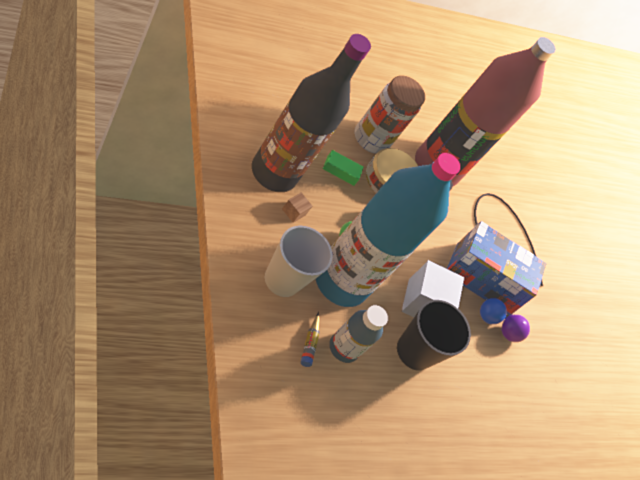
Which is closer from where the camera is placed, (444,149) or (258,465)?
(258,465)

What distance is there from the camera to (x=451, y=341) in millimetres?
1374

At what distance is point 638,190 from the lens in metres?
1.785

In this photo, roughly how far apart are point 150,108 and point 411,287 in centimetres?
80.2

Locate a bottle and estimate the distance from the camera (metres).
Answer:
(358,334), 1.283 metres

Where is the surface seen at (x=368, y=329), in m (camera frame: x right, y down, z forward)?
(0.064, 0.118, 1.277)

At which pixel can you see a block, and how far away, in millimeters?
(343, 167), 1492 millimeters

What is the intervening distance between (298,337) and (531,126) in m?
0.679

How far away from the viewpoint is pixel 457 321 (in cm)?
136.5

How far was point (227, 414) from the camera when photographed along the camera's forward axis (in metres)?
1.233

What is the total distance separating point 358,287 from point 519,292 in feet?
0.902

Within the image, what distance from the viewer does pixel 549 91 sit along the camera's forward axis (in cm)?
182.3

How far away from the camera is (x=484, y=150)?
4.940ft

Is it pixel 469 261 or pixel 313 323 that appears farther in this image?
pixel 469 261

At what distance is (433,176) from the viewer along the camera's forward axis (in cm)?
117.5

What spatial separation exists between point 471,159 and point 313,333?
0.404 meters

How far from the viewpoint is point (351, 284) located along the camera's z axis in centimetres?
133.8

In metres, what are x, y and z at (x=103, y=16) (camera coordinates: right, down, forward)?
(-0.561, -0.579, 2.509)

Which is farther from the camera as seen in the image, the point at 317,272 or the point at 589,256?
the point at 589,256
